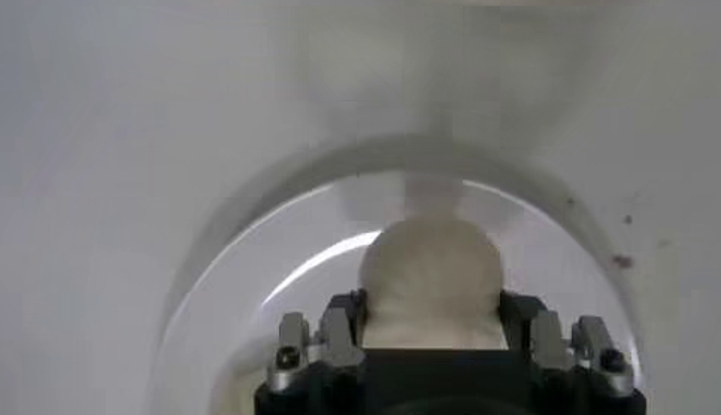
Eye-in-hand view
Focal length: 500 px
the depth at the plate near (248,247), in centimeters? 30.2 centimeters
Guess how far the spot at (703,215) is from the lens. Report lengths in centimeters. 33.0 centimeters
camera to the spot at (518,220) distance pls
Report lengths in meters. 0.306 meters
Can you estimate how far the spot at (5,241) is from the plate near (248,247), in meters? 0.153 meters
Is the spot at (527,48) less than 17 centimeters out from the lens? nope
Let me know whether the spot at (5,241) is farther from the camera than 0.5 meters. nope
